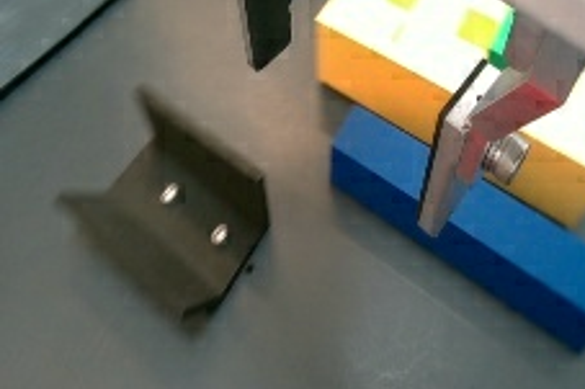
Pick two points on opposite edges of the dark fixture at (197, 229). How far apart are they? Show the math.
True size ≈ 12.1 cm
Edge pixels: (123, 173), (246, 267)
Apparent size = √((246 − 123)² + (267 − 173)²) = 155 px
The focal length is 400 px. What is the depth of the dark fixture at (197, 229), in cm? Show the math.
Distance = focal length × true size / apparent size = 400 × 12.1 / 155 = 31.2 cm
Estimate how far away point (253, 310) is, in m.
0.280
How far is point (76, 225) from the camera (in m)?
0.307
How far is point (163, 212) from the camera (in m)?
0.307
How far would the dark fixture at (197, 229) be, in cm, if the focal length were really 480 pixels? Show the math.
Distance = focal length × true size / apparent size = 480 × 12.1 / 155 = 37.5 cm
